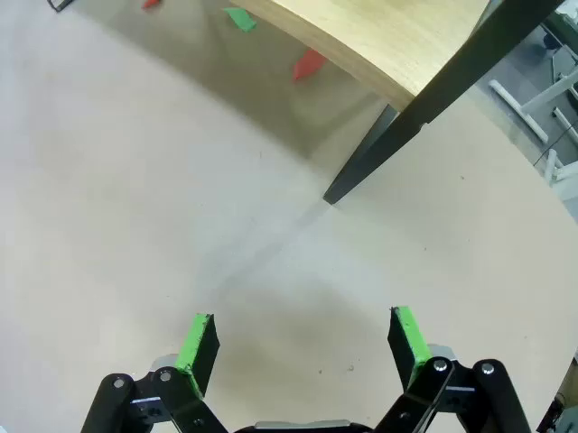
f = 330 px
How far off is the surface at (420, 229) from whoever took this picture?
~27.8 cm.
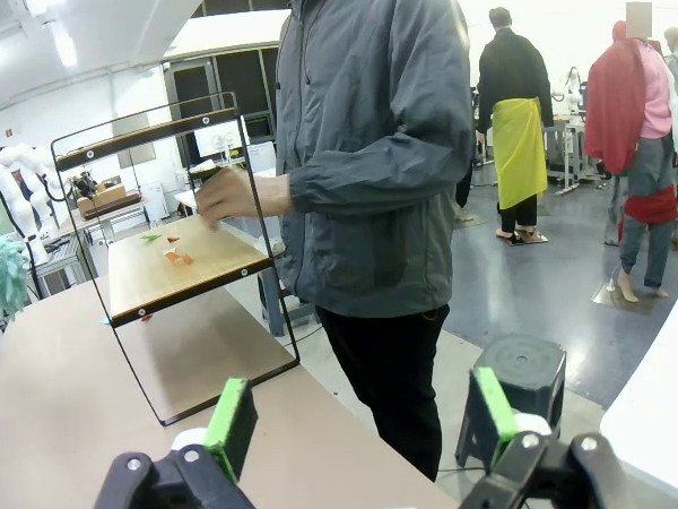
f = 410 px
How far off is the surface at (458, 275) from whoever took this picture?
~262.4 cm.
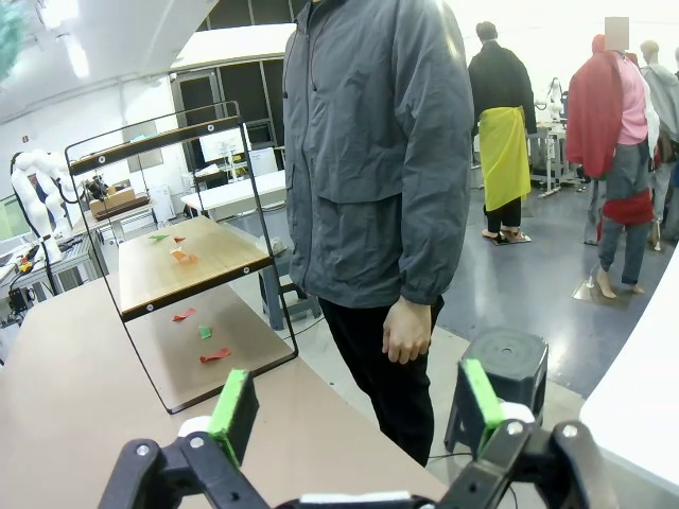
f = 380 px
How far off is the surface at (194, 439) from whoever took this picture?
~9.4 cm.
